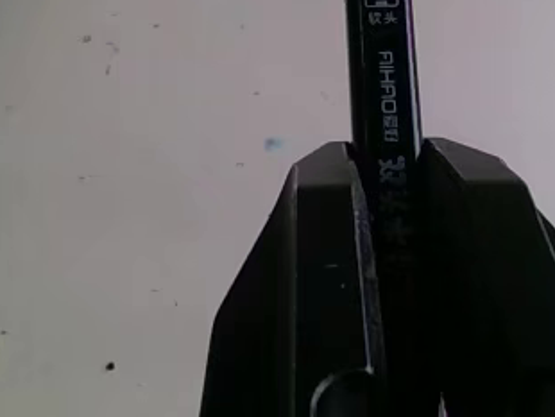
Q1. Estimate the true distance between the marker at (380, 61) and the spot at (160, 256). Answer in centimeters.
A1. about 10.8 centimeters

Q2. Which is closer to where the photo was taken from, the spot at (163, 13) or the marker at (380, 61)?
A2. the marker at (380, 61)

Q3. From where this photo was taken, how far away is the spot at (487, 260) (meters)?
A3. about 0.067 meters

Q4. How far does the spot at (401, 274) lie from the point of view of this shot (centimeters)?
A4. about 8.6 centimeters

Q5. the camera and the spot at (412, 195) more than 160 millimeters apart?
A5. no

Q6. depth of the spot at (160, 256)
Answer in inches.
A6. about 7.3 inches

